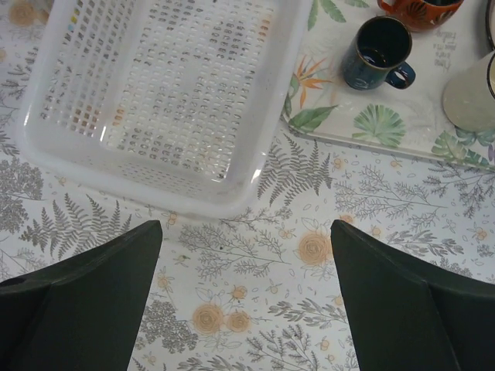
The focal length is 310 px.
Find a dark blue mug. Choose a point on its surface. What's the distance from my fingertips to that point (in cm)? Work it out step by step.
Where the fingertips would meet: at (244, 228), depth ≈ 14.9 cm
Dark blue mug: at (377, 52), depth ≈ 37.4 cm
Forward = object depth - fingertip depth = 37.4 - 14.9 = 22.5 cm
Right of the fingertips ≈ 16.3 cm
Down from the fingertips ≈ -18.8 cm
Distance = √(forward² + right² + down²) = √(22.5² + 16.3² + (-18.8)²) = 33.5 cm
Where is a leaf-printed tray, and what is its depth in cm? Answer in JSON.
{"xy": [371, 127], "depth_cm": 41.6}
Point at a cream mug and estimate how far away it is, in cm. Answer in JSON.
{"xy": [469, 97], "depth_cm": 35.9}
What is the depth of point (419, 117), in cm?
41.5
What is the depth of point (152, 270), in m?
0.14
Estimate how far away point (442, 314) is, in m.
0.06
